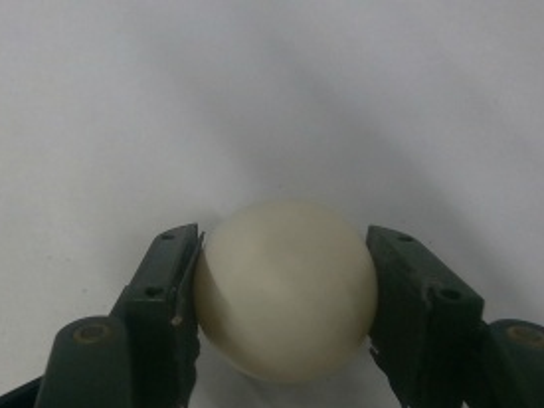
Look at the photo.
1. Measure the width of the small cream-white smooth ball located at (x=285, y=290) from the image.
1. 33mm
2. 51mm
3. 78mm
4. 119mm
1
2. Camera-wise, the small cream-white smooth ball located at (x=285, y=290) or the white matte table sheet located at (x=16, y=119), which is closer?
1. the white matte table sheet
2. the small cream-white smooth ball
2
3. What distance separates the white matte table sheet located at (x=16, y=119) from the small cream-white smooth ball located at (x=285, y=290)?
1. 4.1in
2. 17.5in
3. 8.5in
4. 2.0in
1
